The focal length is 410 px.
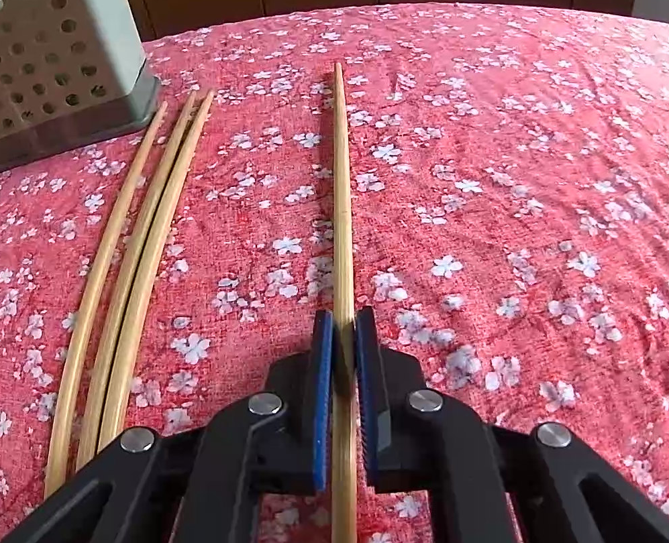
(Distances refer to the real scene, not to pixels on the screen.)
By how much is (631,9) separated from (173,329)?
2.05m

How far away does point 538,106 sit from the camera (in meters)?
0.20

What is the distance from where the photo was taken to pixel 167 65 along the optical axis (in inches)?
9.98

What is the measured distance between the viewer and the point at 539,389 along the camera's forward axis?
117 millimetres

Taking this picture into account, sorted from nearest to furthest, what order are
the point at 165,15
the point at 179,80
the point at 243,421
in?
the point at 243,421 < the point at 179,80 < the point at 165,15

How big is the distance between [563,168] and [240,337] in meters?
0.16

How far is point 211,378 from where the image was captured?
0.13m

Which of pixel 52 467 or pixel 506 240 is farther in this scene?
pixel 506 240

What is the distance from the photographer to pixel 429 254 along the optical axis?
0.15 metres

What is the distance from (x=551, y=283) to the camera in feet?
0.45

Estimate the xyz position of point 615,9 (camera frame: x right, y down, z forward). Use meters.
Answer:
(1.209, -1.072, 1.193)

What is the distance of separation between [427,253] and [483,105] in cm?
10.6

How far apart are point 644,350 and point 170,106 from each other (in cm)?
27.0

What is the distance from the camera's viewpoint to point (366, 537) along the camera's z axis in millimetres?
100

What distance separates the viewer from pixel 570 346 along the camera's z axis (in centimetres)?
12.3

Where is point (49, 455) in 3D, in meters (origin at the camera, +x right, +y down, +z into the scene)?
(-0.100, 0.069, 0.111)

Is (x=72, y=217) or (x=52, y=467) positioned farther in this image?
(x=72, y=217)

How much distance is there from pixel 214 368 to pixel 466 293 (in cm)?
9.0

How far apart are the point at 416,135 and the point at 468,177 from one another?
0.04 metres

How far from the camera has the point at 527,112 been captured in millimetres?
195

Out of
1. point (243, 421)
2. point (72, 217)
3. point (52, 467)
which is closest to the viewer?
point (243, 421)

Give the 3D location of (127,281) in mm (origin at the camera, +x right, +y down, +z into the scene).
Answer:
(-81, 6, 148)

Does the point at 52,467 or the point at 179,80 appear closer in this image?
the point at 52,467
